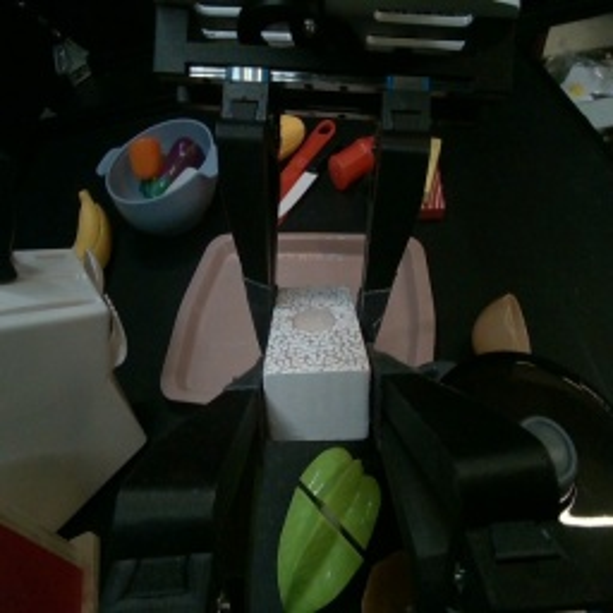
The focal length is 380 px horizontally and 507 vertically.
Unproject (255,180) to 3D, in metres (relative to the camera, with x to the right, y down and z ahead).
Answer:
(-0.015, -0.027, 0.107)

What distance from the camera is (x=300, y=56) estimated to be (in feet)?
0.364

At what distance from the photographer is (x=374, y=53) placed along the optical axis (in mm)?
107

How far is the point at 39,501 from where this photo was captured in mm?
282

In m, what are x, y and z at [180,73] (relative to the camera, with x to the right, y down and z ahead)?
(-0.041, -0.057, 0.119)

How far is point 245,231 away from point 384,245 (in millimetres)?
42

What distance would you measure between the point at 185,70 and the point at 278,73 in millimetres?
31

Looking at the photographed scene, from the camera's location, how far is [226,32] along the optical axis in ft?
0.382

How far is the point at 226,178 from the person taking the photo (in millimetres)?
108

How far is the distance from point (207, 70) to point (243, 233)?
41 millimetres

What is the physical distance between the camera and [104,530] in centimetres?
30.4

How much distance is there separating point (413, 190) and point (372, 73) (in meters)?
0.030

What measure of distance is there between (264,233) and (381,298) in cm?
3.9

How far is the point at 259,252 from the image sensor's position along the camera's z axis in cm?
11.5

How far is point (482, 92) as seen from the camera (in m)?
0.110

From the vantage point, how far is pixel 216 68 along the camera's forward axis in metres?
0.116

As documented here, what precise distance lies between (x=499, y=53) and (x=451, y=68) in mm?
15

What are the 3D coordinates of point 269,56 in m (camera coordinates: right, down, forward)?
(-0.011, -0.057, 0.111)
